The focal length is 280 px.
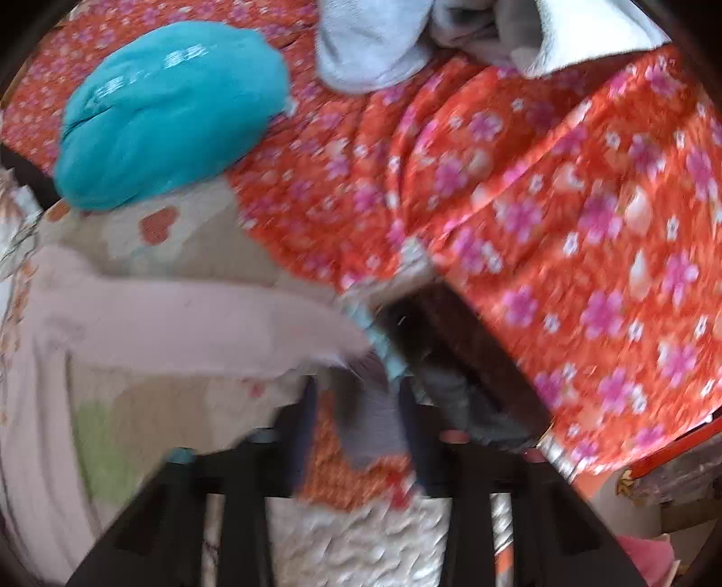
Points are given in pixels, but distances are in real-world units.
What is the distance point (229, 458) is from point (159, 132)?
0.316 m

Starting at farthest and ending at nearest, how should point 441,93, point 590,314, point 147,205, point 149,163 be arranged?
point 147,205 → point 149,163 → point 441,93 → point 590,314

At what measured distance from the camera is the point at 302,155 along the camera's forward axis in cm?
26.8

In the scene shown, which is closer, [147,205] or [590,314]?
[590,314]

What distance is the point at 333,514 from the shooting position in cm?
14.6

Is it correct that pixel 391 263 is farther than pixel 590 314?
Yes

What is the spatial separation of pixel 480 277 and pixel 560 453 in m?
0.186

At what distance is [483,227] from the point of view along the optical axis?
0.193 m

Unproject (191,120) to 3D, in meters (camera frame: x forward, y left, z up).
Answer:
(0.203, 0.175, 0.201)

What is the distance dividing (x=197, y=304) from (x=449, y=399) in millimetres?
221

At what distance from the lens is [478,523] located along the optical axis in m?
0.043

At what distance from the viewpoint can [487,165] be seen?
174mm

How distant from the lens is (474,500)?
0.165ft

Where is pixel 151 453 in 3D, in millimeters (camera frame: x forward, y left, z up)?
(147, 156, -109)

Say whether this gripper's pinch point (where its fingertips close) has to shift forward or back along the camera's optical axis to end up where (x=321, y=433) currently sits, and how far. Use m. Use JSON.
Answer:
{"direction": "forward", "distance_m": 0.043}

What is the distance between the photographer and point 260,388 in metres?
0.188

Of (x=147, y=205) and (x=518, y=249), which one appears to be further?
(x=147, y=205)

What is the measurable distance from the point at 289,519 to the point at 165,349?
6.41 inches

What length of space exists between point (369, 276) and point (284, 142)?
202 mm

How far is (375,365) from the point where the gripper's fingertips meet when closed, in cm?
6.2

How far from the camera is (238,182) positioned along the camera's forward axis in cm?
27.5

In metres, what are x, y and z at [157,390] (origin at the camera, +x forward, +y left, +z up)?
(0.173, 0.158, -0.064)

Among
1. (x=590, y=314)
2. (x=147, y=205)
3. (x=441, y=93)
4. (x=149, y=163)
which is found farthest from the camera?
(x=147, y=205)

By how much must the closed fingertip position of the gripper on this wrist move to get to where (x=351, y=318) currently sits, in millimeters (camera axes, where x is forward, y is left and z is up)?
(89, 5, 30)

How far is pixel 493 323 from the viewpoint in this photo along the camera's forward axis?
0.686 ft

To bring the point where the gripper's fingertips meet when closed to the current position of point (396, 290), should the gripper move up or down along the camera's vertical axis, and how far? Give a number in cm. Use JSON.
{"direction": "up", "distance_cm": 5.3}

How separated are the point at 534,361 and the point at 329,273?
0.626 feet
